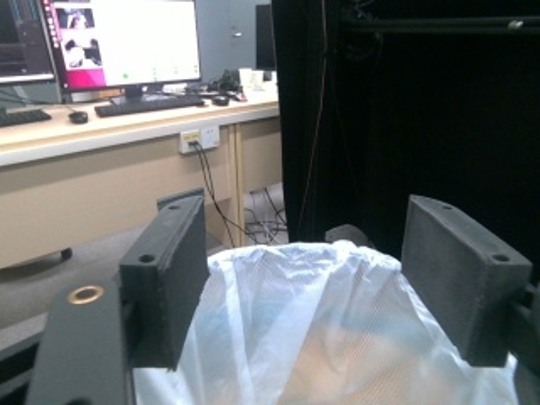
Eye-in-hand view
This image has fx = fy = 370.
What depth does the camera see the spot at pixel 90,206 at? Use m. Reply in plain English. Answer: Close to 1.35 m.
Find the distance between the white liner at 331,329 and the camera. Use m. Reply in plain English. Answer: It's roughly 0.32 m from the lens.
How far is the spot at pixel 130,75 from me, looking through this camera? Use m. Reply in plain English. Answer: Maybe 1.61 m.
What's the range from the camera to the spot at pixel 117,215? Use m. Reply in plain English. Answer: 1.42 m from the camera.
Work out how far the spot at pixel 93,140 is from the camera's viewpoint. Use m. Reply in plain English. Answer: Maybe 1.25 m.
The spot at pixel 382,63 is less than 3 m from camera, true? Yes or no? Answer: Yes
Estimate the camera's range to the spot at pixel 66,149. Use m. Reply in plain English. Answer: Roughly 1.21 m.
